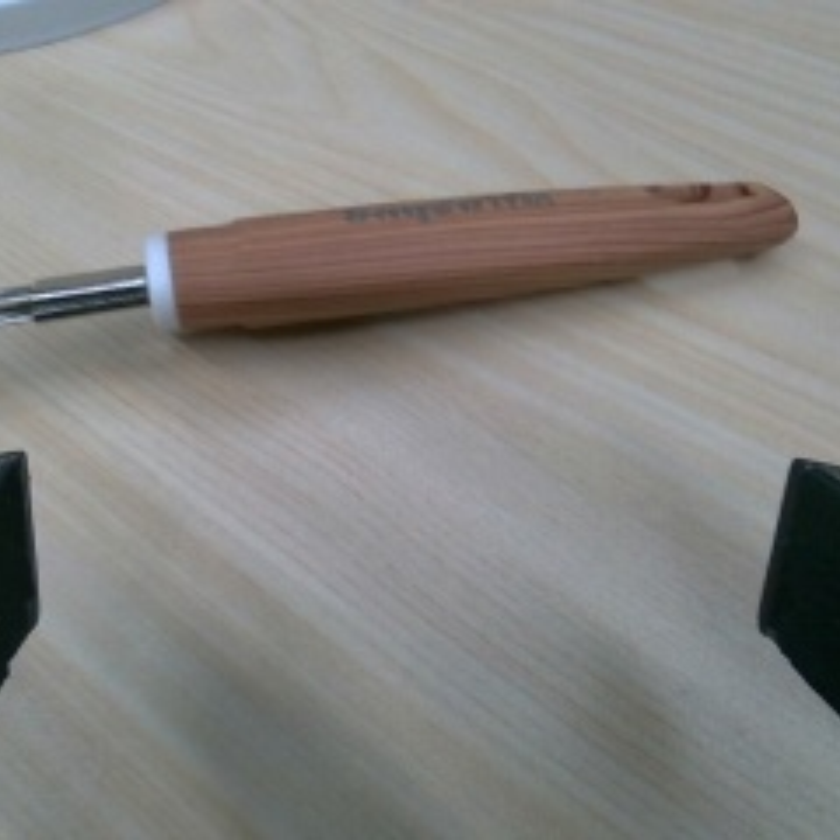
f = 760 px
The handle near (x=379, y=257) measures 1.8 cm across.
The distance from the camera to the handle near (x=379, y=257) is 13.3 cm.
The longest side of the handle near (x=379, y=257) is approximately 12.2 cm.
